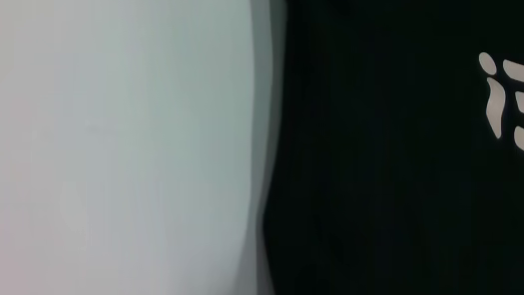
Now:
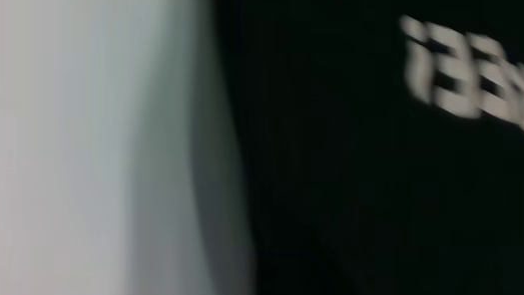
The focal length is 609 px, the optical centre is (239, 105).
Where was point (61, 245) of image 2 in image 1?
[158, 285]
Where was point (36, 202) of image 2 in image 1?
[138, 240]
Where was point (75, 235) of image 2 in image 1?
[171, 276]
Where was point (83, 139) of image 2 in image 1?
[183, 181]
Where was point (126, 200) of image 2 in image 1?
[220, 244]
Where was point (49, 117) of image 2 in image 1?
[154, 157]
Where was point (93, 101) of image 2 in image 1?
[194, 144]
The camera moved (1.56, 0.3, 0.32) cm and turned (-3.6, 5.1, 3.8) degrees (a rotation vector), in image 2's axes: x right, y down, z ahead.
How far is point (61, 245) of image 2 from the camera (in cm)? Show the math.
Match in image 1: (158, 285)
Lens distortion: small
Corrected for the turn = (158, 285) rotated by (3.6, -5.1, -3.8) degrees = (115, 253)
Disparity in x = 115 - 61 = 54 px
Pixels from centre = 115 - 239 = -124 px
Depth = (focal length · move right - pixels from centre · move ahead) / disparity = (609 · 1.56 - (-124) · 0.32) / 54 = (950.04 - (-39.68)) / 54 = 989.72 / 54 = 18.3 cm
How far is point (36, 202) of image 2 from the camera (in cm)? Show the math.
Match in image 1: (138, 240)
Lens distortion: small
Corrected for the turn = (138, 240) rotated by (3.6, -5.1, -3.8) degrees = (91, 211)
Disparity in x = 91 - 36 = 55 px
Pixels from centre = 91 - 239 = -148 px
Depth = (focal length · move right - pixels from centre · move ahead) / disparity = (609 · 1.56 - (-148) · 0.32) / 55 = (950.04 - (-47.36)) / 55 = 997.4 / 55 = 18.1 cm
